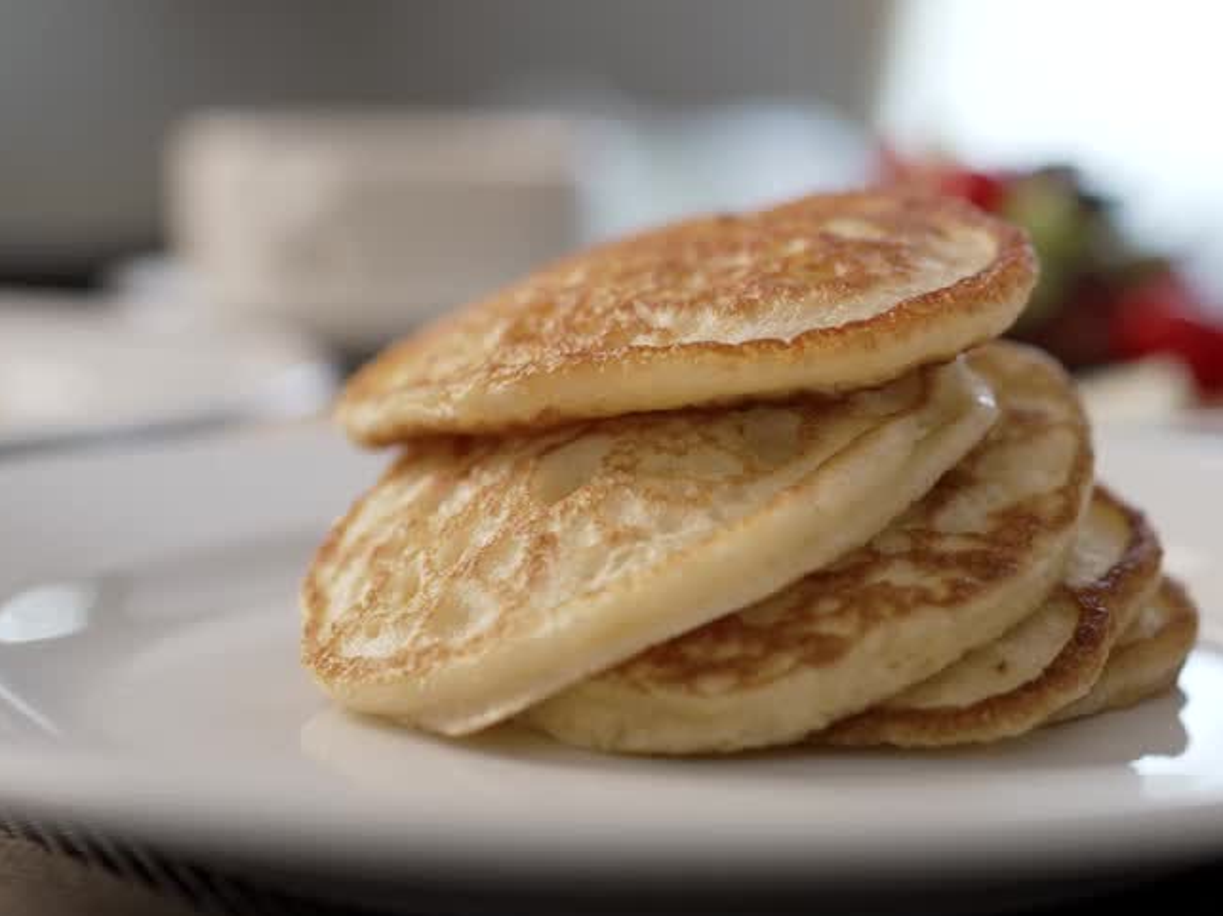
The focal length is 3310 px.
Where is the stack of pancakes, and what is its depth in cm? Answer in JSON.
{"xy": [743, 499], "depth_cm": 42.3}
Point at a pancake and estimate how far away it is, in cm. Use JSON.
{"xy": [709, 320], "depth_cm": 43.4}
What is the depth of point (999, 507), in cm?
44.6
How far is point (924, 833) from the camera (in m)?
0.359
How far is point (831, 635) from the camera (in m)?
0.420
